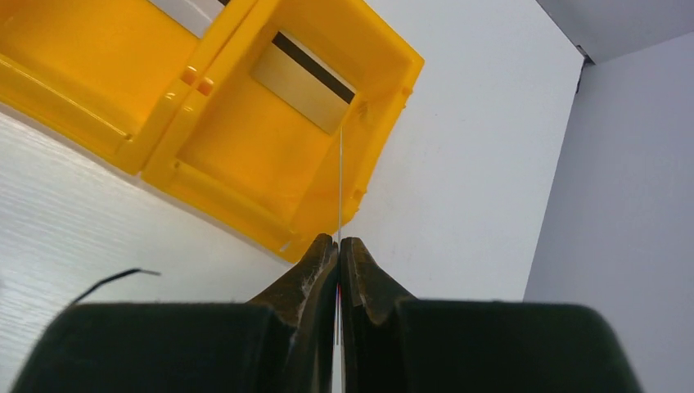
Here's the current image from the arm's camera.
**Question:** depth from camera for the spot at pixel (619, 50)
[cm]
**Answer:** 52.7

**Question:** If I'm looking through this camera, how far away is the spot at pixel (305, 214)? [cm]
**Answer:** 28.2

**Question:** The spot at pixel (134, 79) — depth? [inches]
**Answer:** 9.5

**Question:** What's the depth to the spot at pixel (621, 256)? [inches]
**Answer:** 15.6

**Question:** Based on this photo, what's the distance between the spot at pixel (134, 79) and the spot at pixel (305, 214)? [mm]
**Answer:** 154

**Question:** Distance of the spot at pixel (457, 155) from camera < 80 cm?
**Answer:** yes

